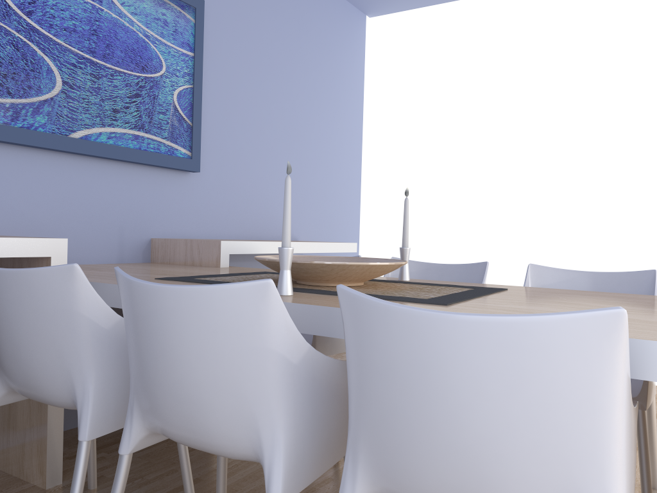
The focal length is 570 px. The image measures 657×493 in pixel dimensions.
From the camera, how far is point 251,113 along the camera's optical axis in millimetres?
3456

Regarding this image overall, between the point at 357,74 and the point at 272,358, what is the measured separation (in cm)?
386

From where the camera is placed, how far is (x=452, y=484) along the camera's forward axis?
0.86 m

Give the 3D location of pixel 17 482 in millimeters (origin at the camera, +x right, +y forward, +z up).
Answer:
(-1065, 1949, -808)

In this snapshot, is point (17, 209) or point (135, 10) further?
point (135, 10)

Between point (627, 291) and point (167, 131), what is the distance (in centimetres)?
215

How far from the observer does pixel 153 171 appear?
283cm

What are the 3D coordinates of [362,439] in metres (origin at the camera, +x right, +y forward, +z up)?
(0.06, 0.97, -0.33)

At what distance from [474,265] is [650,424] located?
840mm

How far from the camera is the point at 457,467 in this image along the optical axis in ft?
2.76

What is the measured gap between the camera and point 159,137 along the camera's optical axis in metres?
2.76

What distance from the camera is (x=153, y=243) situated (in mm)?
2824

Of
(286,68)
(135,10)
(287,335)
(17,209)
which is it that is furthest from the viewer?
(286,68)

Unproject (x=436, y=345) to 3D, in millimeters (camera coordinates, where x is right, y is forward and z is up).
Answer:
(155, 817, -142)

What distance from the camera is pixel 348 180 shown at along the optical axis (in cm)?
449

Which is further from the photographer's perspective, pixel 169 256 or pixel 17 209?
pixel 169 256

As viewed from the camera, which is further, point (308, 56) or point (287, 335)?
point (308, 56)

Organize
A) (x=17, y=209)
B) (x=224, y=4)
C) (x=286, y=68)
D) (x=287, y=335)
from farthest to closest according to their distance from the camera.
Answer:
(x=286, y=68) > (x=224, y=4) > (x=17, y=209) > (x=287, y=335)

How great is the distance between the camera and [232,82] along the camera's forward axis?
330 centimetres

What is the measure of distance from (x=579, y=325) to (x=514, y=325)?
0.27 ft

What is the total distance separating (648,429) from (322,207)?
8.68 ft

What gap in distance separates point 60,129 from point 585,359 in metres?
2.22

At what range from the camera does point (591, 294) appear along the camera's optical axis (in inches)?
69.0
